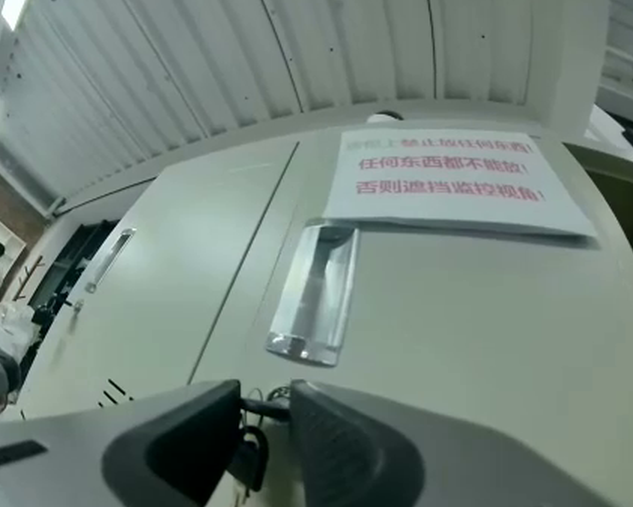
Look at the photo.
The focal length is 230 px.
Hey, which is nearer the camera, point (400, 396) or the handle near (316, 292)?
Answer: point (400, 396)
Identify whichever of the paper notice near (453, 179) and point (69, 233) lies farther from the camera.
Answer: point (69, 233)
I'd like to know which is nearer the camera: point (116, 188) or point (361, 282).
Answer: point (361, 282)
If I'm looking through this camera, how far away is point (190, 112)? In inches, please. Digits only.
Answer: 49.9
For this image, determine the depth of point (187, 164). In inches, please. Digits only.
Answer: 13.4
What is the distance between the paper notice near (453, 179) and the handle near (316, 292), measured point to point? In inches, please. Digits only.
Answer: 5.8
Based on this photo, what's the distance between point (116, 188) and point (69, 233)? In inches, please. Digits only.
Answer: 69.7
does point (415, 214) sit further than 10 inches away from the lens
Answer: no
